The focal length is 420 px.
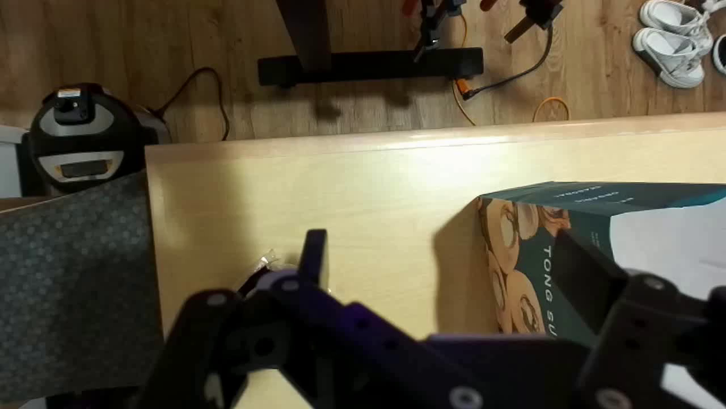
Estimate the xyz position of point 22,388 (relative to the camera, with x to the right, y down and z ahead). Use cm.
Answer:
(-69.1, 37.0, 84.1)

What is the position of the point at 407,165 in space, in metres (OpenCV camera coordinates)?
(0.056, -0.054, 0.555)

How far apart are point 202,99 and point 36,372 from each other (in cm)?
81.2

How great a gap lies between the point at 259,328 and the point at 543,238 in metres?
0.33

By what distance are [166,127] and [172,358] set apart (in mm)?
1307

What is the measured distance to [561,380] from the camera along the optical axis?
0.08m

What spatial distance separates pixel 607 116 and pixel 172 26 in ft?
4.60

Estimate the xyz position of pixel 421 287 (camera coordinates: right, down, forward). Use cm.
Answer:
(7.6, 11.2, 56.7)

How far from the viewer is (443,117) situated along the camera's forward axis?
132.8cm

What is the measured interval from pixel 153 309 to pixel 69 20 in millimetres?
979

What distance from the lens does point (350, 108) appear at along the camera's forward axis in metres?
1.31

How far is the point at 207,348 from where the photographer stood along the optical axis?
90 millimetres

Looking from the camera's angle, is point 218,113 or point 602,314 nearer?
point 602,314

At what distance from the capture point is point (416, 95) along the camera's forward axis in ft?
4.32

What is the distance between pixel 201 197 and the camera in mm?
542

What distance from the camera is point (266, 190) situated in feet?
1.79

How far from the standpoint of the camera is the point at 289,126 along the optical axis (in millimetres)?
1300

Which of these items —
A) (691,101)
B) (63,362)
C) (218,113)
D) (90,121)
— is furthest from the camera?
(691,101)

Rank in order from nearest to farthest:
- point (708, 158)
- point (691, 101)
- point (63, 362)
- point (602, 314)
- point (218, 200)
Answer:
point (602, 314)
point (218, 200)
point (708, 158)
point (63, 362)
point (691, 101)

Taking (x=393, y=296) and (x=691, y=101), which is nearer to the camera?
(x=393, y=296)

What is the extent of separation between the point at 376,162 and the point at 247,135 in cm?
85.0

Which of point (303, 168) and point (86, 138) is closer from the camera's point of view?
point (303, 168)

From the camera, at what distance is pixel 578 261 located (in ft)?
0.46
